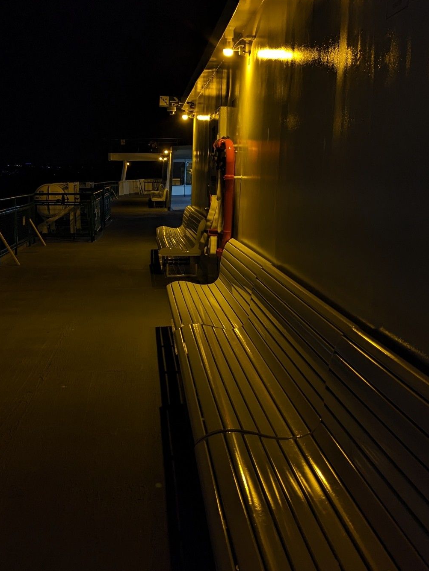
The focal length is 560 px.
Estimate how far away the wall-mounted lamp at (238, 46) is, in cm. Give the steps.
Edge pixels: (222, 49), (252, 45)
Physical span: about 32.3 cm
Apparent span = sqrt((252 - 222)^2 + (49 - 45)^2) = 30 px
Depth = focal length * physical span / apparent span = 560 * 32.3 / 30 = 602.9 cm
